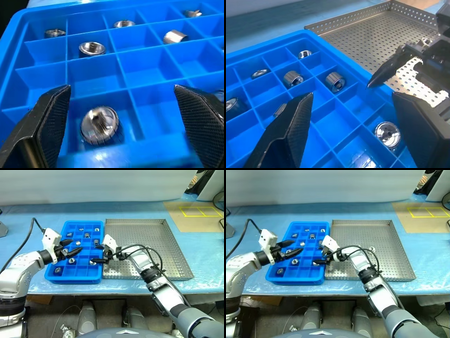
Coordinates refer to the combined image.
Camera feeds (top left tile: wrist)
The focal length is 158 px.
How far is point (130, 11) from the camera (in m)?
0.226
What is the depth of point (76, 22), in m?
0.223
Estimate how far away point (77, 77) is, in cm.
17.5
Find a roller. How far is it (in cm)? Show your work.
Pixel: (99, 124)
Endpoints: (81, 133), (117, 116)
Apparent span = sqrt((117 - 81)^2 + (133 - 116)^2) = 40 px
Real span: about 3.3 cm
Depth = focal length * real span / apparent span = 158 * 3.3 / 40 = 13.0 cm
